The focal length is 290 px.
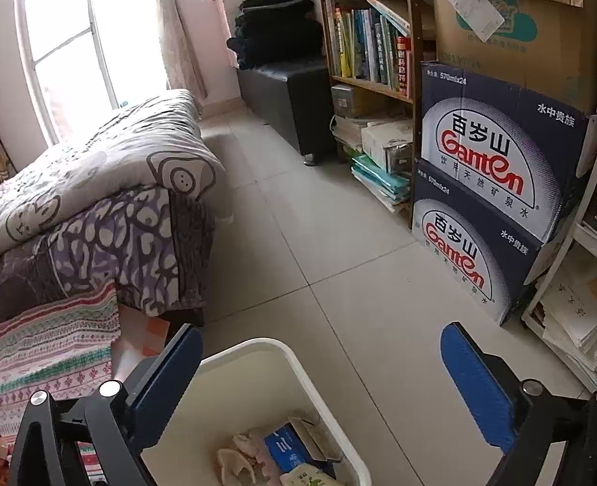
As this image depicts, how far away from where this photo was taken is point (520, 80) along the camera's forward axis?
1.000 ft

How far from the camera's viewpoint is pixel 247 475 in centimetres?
35.5

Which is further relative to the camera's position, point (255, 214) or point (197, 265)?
point (255, 214)

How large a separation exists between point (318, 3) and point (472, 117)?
137.2 centimetres

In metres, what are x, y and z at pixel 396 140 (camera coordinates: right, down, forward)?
(0.257, -0.274, 0.720)

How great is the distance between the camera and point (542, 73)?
0.26 meters

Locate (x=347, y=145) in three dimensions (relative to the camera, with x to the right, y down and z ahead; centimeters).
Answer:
(16.7, -34.2, 98.1)

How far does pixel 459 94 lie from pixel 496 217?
23.8 centimetres

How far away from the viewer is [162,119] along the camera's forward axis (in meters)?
0.76

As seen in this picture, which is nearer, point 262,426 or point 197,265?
point 262,426

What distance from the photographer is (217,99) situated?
2.17m

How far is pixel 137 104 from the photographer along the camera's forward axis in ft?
4.21

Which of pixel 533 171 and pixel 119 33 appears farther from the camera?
pixel 119 33

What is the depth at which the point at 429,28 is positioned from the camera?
0.47 metres

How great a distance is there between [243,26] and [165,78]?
1067 mm

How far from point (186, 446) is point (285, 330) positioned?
0.34m

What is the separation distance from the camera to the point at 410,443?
0.40m
